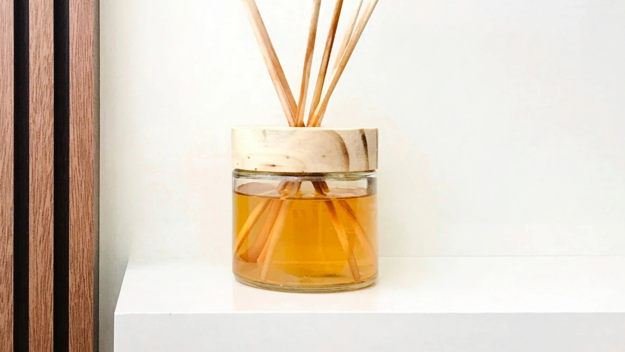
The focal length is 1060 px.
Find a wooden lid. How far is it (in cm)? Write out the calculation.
Pixel: (304, 150)
Endpoints: (232, 150), (377, 150)
Apparent size = 377 − 232 = 145 px
Actual size ≈ 7.9 cm
Distance from the camera = focal length × actual size / apparent size = 1060 × 7.9 / 145 = 57.8 cm
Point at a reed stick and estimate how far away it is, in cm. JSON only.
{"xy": [338, 5], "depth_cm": 59.9}
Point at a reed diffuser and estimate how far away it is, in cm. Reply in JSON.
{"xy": [309, 158], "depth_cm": 56.8}
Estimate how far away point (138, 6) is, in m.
0.674
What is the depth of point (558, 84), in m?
0.680
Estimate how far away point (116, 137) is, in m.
0.676
